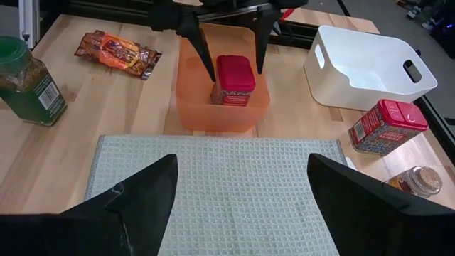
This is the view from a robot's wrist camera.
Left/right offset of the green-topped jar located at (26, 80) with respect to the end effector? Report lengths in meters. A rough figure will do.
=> left: 0.23m
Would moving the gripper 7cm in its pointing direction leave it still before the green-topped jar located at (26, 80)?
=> yes
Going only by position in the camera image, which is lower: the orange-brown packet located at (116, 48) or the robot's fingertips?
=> the robot's fingertips
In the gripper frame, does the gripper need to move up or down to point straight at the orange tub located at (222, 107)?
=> down
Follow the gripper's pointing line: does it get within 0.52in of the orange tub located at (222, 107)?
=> no
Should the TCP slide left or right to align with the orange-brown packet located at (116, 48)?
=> left
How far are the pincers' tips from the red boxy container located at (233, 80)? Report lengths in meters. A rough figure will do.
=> ~0.21m
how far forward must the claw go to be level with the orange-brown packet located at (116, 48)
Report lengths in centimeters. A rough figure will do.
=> ~33cm
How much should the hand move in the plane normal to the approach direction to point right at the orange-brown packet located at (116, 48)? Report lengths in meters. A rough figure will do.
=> left: 0.20m, up: 0.04m
